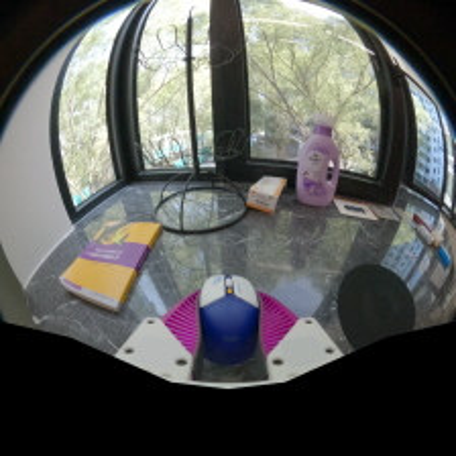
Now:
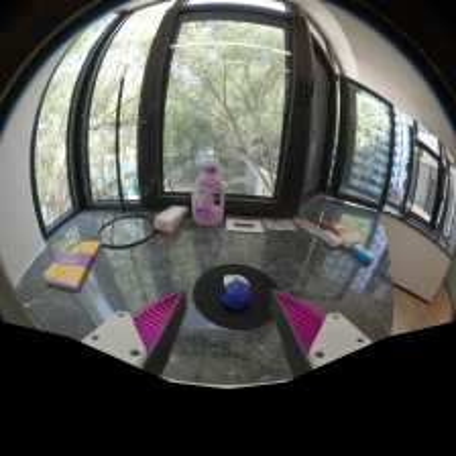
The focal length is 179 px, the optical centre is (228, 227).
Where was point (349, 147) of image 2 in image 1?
[415, 138]
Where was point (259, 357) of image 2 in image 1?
out of view
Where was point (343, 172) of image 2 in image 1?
[415, 161]
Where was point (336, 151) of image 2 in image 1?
[409, 139]
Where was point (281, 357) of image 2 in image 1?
out of view
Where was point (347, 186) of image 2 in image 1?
[418, 177]
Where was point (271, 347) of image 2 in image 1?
out of view
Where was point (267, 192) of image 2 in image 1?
[369, 171]
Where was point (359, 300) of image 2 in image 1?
out of view
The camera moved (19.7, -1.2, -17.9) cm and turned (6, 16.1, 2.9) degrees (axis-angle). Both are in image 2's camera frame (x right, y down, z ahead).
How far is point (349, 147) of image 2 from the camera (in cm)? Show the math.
Match in image 1: (415, 138)
Lens distortion: too large to triangulate
Depth ≈ 109.0 cm
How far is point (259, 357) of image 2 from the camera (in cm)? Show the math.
Match in image 1: out of view, so can't triangulate
Depth ≈ 26.4 cm
